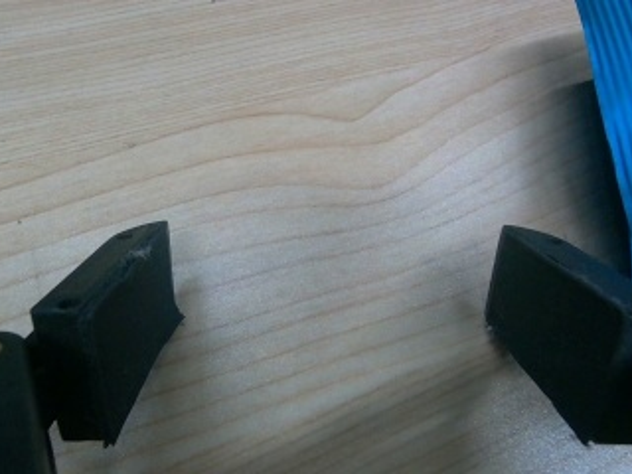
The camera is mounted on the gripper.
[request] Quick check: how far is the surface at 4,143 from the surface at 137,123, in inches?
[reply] 1.5 in.
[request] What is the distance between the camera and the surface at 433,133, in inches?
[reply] 5.1 in.
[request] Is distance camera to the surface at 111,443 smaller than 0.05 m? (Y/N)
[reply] N.
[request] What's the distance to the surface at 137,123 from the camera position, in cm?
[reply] 12.7 cm.
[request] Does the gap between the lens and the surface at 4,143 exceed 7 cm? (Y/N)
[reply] Y.
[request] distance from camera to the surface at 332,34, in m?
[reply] 0.149 m.
